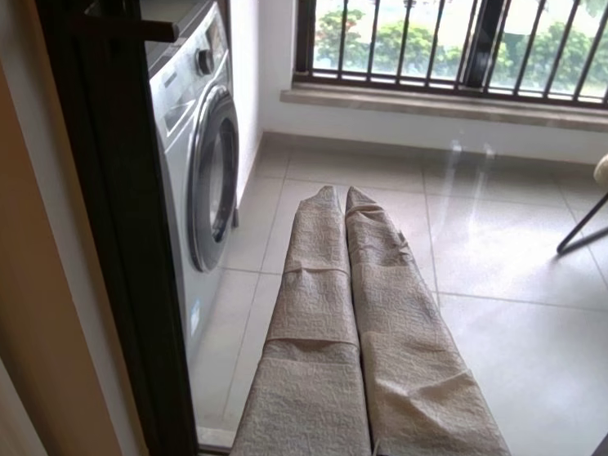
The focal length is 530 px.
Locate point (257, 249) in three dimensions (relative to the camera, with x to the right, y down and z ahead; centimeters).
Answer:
(-15.3, 7.8, 180.7)

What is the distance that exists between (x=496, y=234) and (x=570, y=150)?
61.5 centimetres

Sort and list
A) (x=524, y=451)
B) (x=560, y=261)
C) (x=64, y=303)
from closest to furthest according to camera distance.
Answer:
1. (x=64, y=303)
2. (x=524, y=451)
3. (x=560, y=261)

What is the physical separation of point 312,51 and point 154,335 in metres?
1.589

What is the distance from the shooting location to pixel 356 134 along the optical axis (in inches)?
89.41

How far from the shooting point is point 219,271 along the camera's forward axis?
1.573m

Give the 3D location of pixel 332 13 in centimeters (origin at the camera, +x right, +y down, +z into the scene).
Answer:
(11.2, -83.2, 210.4)

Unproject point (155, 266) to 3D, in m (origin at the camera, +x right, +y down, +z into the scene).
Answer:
(-0.228, 0.060, 0.822)

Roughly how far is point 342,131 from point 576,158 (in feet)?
3.210

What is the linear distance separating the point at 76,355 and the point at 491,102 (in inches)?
75.67

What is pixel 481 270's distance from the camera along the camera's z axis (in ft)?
5.875

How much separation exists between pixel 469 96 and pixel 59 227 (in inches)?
75.37

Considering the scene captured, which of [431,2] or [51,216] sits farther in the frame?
[431,2]

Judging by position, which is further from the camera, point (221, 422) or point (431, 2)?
point (431, 2)

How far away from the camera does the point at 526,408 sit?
1.415 metres

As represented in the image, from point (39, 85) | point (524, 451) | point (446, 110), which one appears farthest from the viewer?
point (446, 110)

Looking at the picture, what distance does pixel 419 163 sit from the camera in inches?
87.17

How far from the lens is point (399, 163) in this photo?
2.209 m

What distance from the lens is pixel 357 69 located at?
223.9 centimetres

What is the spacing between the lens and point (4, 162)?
0.618 m

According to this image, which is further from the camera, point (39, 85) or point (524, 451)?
point (524, 451)

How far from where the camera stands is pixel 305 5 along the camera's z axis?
2.091m

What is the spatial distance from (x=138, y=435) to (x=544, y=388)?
3.519ft
